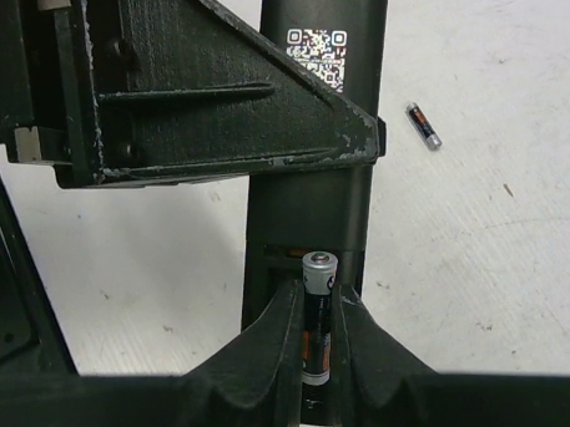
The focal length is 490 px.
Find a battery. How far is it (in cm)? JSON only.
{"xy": [319, 265], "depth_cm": 14.1}
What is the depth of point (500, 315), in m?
0.36
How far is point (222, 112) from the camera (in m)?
0.15
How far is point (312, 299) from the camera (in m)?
0.14
